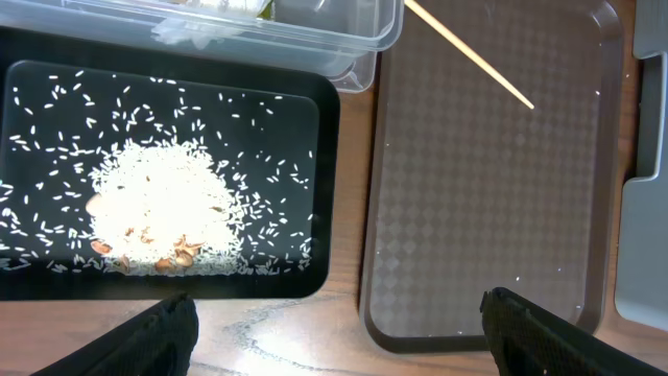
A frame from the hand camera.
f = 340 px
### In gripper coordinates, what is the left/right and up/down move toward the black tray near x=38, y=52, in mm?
228 millimeters to the left and 53 millimeters up

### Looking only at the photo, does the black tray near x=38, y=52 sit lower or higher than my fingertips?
higher

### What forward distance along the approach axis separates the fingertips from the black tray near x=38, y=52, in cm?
20.5 centimeters

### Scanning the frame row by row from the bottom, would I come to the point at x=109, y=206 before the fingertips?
no

